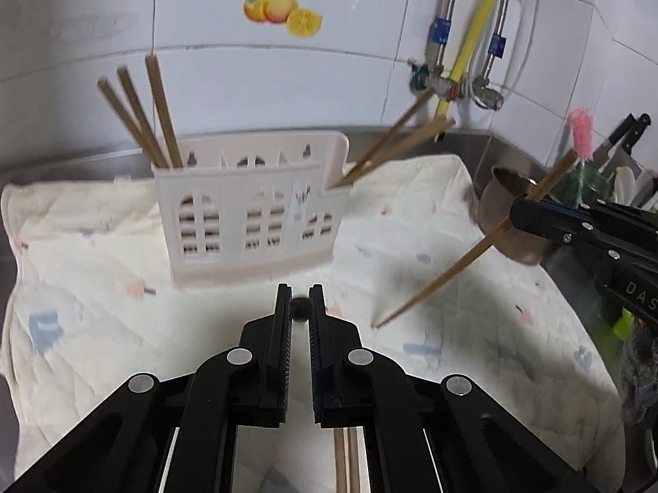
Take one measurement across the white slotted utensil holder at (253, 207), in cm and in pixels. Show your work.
Actual size ~ 15.3 cm
Opposite edges: (249, 133), (258, 277)
Size in pixels = sqrt((258 - 249)**2 + (277 - 133)**2) = 144 px
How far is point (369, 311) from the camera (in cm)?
32.8
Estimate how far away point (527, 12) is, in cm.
41.8
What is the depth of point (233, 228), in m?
0.293
